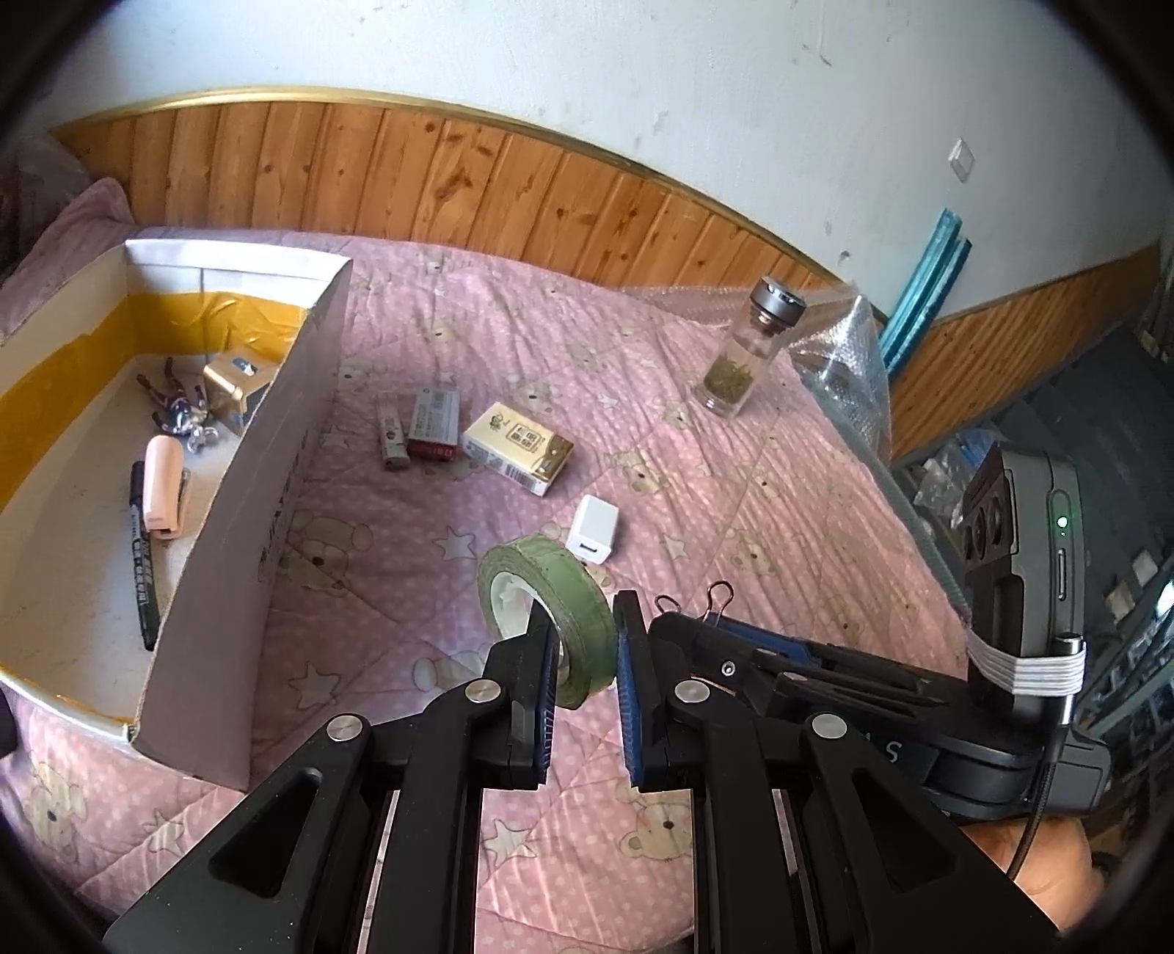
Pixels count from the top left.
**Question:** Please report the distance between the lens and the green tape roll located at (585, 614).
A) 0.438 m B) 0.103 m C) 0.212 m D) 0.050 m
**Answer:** B) 0.103 m

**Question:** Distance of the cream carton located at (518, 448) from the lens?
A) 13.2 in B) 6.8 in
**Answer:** A) 13.2 in

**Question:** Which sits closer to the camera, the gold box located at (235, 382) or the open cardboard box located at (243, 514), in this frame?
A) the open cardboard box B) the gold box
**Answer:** A) the open cardboard box

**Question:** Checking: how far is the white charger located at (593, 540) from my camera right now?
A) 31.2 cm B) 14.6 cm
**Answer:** A) 31.2 cm

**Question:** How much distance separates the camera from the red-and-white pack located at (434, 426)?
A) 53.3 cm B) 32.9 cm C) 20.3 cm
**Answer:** B) 32.9 cm

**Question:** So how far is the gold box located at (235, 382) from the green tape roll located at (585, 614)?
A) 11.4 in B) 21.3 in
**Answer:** A) 11.4 in

